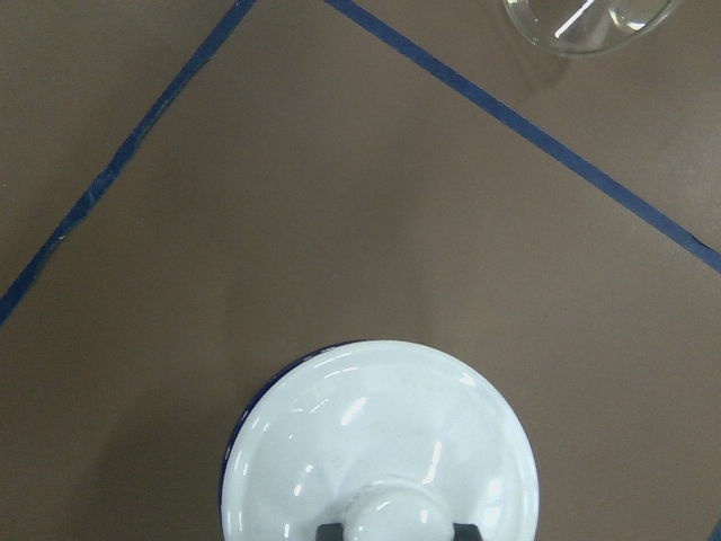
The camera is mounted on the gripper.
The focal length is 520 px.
- Find the depth of pixel [553, 47]. Use millimetres. Roughly is fine. Just the number.
= 308
- how far away is pixel [438, 193] from pixel [79, 250]
Use millimetres. Roughly is fine. Just the number.
= 204
- Tell me the distance from the viewpoint to pixel [79, 250]. Use millimetres. Roughly is fine. Just the number.
= 291
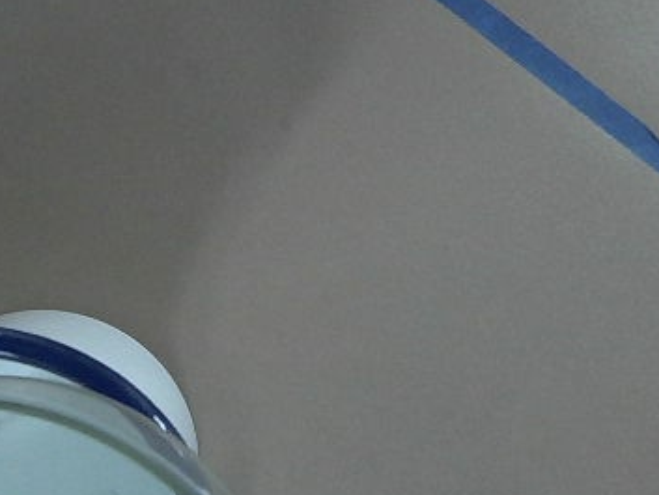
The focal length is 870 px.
- Find the depth of pixel [8, 198]. Use millimetres. Roughly is fine. Just the number.
= 264
- how far away is pixel [379, 284] from pixel [6, 103]
Use millimetres. Roughly is fine. Just the number.
= 132
- Tell me the distance from the viewpoint to pixel [379, 284]. Use millimetres. Roughly is fine. Just the number.
= 283
